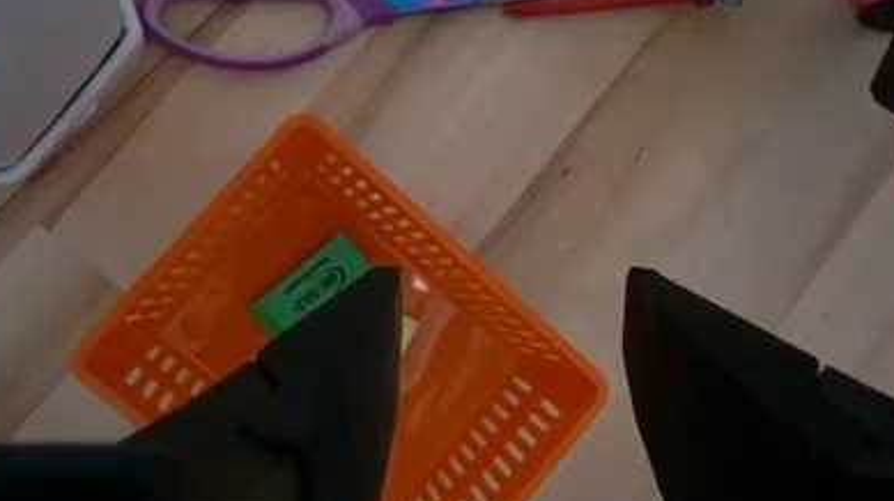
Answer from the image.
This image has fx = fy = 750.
the orange bin at (483,430) distance along gripper axis (inches): 6.1
vertical error from the gripper axis to the orange bin at (483,430), wrist view (inches; positive means up): -5.7
